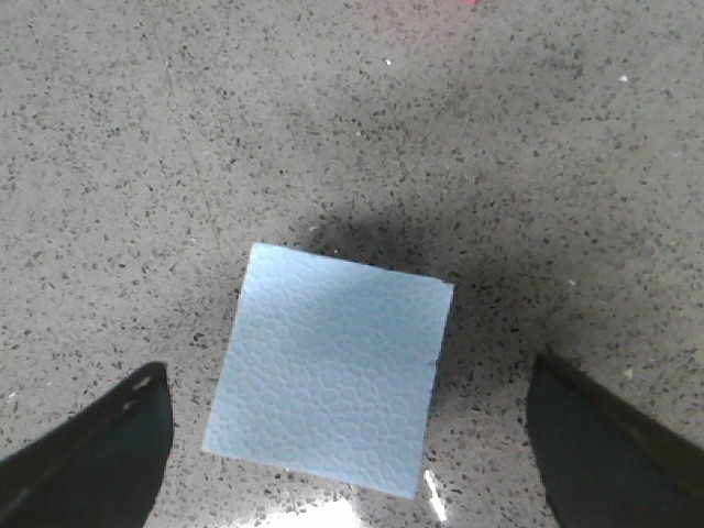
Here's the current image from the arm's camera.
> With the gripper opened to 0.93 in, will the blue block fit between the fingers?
no
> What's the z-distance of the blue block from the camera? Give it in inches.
5.9 in
